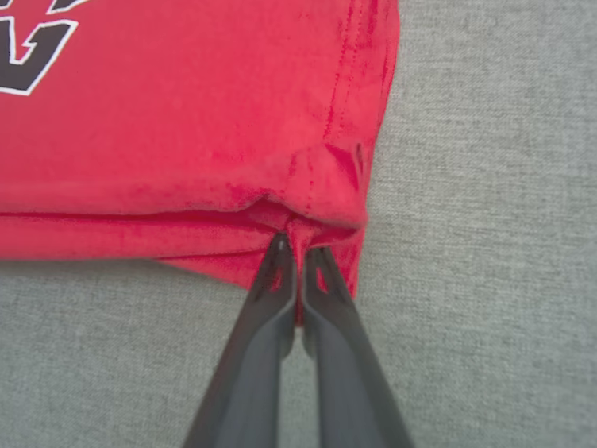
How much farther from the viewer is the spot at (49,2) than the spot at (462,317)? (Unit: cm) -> 5.7 cm
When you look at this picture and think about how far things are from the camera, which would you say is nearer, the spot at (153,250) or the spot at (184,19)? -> the spot at (153,250)
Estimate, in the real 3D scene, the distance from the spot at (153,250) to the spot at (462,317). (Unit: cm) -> 10.5 cm
